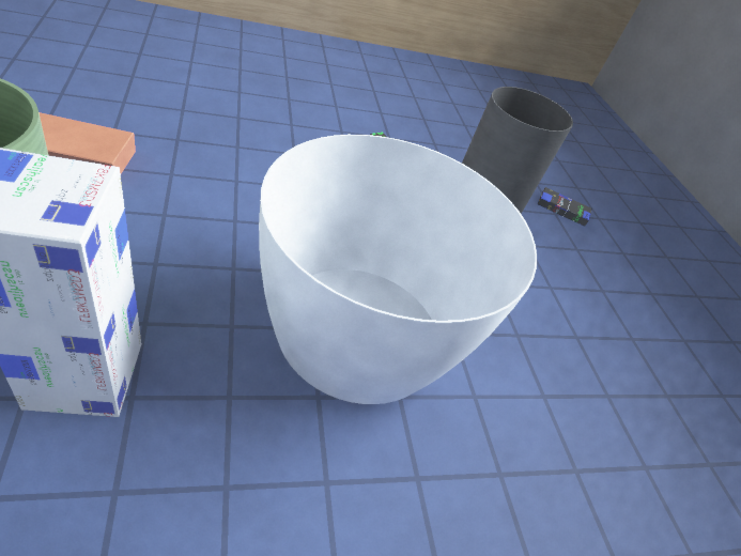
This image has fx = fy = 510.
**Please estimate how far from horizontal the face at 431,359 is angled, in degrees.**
82

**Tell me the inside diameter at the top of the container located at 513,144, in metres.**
0.075

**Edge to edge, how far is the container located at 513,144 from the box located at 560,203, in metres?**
0.040

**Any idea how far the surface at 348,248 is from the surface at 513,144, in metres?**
0.176

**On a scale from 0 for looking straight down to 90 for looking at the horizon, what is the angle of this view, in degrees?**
47

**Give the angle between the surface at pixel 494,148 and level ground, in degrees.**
90

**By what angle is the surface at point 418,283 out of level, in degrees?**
73

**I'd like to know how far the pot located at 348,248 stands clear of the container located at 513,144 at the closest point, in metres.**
0.109

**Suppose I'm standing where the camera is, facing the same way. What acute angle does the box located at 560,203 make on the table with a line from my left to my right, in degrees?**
25

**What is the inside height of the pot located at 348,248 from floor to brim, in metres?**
0.114

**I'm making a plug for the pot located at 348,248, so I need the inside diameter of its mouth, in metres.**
0.168

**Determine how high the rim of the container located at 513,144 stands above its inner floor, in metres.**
0.110

